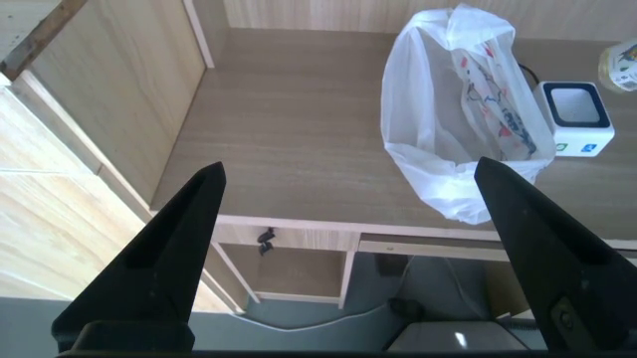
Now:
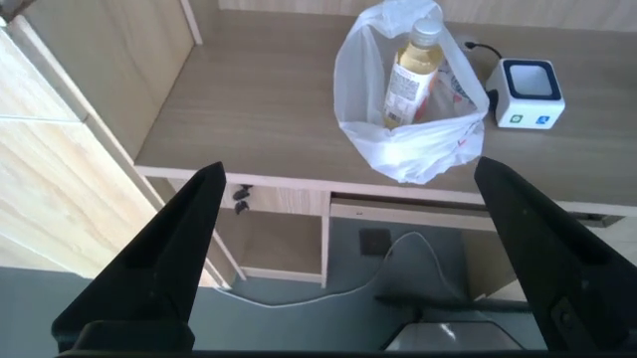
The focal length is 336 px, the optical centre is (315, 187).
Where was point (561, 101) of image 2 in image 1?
[610, 129]
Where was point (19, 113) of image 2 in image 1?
[25, 167]
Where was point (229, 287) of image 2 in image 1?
[242, 311]
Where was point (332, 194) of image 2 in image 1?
[363, 234]
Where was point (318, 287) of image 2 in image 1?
[335, 309]
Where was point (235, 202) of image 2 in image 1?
[259, 244]
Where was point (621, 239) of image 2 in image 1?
out of view
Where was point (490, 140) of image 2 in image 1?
hidden
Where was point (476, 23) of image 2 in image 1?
hidden
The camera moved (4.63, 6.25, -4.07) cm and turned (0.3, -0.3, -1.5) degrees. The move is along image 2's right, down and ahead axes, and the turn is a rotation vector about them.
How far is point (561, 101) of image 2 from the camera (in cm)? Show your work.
Match in image 1: (610, 129)
Lens distortion: small
Corrected for the turn = (610, 129) rotated by (-0.3, 0.3, 1.5) degrees = (614, 138)
Disparity in x = 614 − 561 = 53 px
Pixels from centre = 614 − 315 = 299 px
Depth = (focal length × move right − pixels from centre × move ahead) ÷ disparity = (336 × 4.63 − 299 × (-4.07)) ÷ 53 = (1555.68 − (-1216.93)) ÷ 53 = 2772.61 ÷ 53 = 52.3 cm
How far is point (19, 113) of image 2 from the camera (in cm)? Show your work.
Match in image 1: (25, 167)
Lens distortion: small
Corrected for the turn = (25, 167) rotated by (-0.3, 0.3, 1.5) degrees = (29, 161)
Disparity in y = 161 − 113 = 48 px
Pixels from centre = 161 − 187 = -26 px
Depth = (focal length × move down − pixels from centre × move ahead) ÷ disparity = (336 × 6.25 − (-26) × (-4.07)) ÷ 48 = (2100 − 105.82) ÷ 48 = 1994.18 ÷ 48 = 41.5 cm
